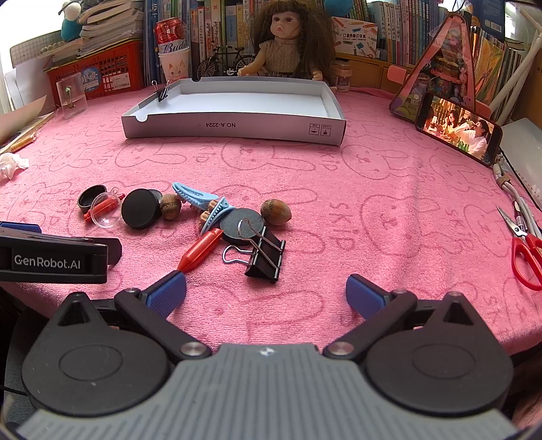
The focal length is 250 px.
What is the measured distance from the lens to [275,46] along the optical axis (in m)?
0.46

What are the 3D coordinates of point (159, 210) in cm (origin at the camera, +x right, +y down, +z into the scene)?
(-8.9, -0.5, 19.3)

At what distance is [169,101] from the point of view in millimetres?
425

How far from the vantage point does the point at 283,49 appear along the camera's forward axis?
45.9 cm

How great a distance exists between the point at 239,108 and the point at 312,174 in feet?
0.70

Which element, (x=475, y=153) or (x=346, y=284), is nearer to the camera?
(x=346, y=284)

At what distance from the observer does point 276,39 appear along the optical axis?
454 mm

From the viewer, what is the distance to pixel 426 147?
1.096 ft

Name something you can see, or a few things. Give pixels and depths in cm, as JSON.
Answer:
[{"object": "black binder clip", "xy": [265, 258], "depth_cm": 16.3}, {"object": "flat black disc", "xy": [245, 227], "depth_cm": 18.7}, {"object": "red crayon", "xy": [200, 249], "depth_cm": 16.9}]

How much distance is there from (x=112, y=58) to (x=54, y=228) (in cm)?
58.9

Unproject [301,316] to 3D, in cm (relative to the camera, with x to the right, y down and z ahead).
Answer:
(2.0, 6.1, 14.3)

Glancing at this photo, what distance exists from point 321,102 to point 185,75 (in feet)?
1.15

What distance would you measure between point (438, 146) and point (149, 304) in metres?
0.45

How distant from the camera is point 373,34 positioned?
18.19 inches

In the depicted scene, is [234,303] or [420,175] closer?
[234,303]

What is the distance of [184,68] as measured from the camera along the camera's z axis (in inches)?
20.40

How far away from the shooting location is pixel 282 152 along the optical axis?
285mm
